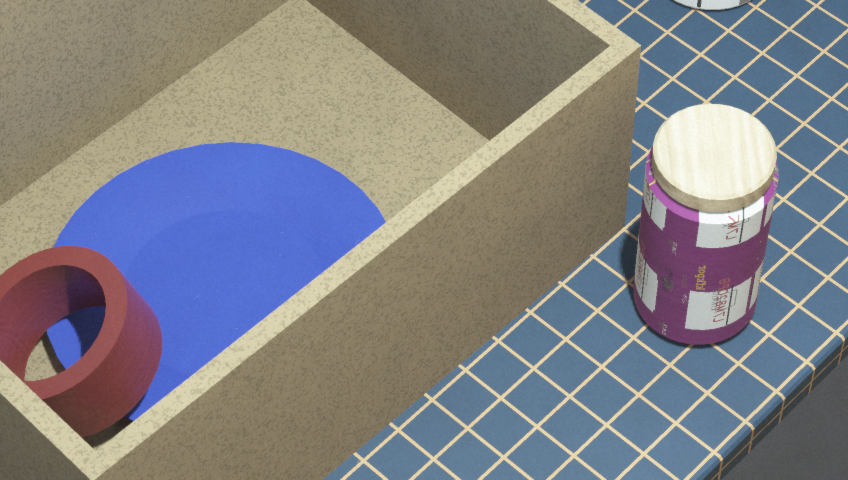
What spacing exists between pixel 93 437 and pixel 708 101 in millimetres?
455

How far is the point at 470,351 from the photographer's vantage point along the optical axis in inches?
53.09

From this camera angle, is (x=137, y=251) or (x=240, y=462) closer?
(x=240, y=462)

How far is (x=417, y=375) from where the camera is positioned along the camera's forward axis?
1.313 meters

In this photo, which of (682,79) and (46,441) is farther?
(682,79)

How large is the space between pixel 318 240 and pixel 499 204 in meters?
0.174

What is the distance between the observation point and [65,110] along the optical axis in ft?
4.632

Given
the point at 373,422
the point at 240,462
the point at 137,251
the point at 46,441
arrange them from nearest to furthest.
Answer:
the point at 46,441 < the point at 240,462 < the point at 373,422 < the point at 137,251

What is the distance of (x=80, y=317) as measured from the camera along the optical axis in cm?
135.6

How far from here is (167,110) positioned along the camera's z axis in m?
1.466

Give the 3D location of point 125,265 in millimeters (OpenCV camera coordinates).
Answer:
(-183, 16, 1386)

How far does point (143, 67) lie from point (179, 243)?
126 millimetres

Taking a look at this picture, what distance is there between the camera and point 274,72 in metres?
1.484

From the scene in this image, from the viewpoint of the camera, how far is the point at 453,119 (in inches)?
57.38

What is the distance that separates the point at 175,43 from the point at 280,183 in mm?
122

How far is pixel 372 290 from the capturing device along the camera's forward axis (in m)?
1.207

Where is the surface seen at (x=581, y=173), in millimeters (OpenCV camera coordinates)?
(92, -39, 1314)
